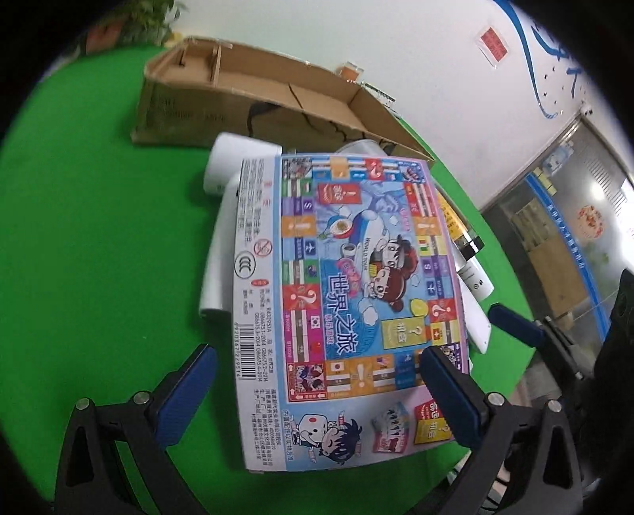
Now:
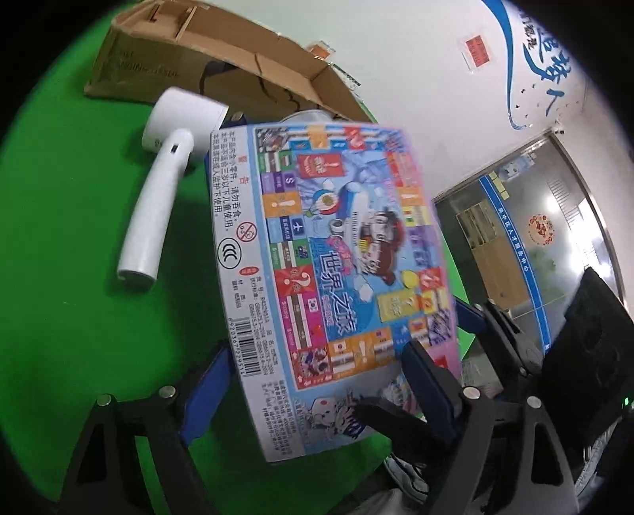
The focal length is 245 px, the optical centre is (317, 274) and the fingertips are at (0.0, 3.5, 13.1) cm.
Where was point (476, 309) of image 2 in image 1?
[535, 323]
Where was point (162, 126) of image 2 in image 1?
[222, 171]
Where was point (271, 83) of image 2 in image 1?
[315, 117]
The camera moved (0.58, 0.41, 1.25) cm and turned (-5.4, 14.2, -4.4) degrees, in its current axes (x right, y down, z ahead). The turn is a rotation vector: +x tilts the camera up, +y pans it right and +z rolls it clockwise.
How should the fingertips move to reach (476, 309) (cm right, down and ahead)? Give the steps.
Match in image 1: (535, 323)
Lens distortion: too large to triangulate
Depth ≈ 14.9 cm
Right of the camera ≈ 11.5 cm
Down from the camera ≈ 2.6 cm
From the fingertips = (right, down, depth) - fingertips = (11.5, 2.6, 14.9) - (0.0, 3.5, 13.1) = (11.5, -0.9, 1.8) cm
Between the fingers? no
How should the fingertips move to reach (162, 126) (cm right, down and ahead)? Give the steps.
Match in image 1: (222, 171)
Lens distortion: too large to triangulate
Depth ≈ 11.6 cm
Right of the camera ≈ -10.4 cm
Down from the camera ≈ -9.9 cm
From the fingertips = (right, down, depth) - fingertips = (-10.4, -9.9, 11.6) - (0.0, 3.5, 13.1) = (-10.4, -13.4, -1.5) cm
Between the fingers? no
